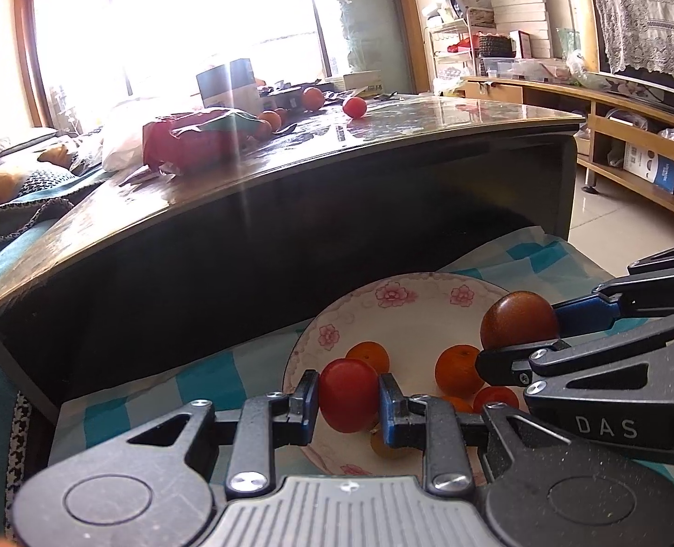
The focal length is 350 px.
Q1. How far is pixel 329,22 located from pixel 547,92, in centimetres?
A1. 175.0 cm

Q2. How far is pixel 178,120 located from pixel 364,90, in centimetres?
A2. 51.3 cm

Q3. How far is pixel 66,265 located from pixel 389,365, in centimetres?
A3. 24.5 cm

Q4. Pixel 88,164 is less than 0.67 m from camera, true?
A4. No

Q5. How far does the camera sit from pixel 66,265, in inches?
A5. 7.5 in

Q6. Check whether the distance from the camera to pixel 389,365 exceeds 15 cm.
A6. Yes

